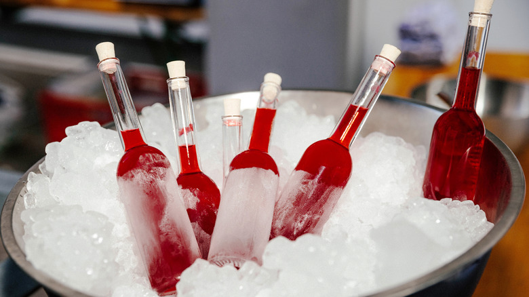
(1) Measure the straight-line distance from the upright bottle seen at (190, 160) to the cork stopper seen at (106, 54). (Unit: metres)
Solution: Approximately 0.14 metres.
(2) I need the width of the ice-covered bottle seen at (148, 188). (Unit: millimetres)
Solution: Approximately 54 millimetres.
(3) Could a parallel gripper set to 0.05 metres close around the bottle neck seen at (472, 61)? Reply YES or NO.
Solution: YES.
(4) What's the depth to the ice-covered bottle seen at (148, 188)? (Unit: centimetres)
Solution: Approximately 66 centimetres.
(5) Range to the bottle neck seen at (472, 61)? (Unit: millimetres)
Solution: Approximately 721 millimetres.
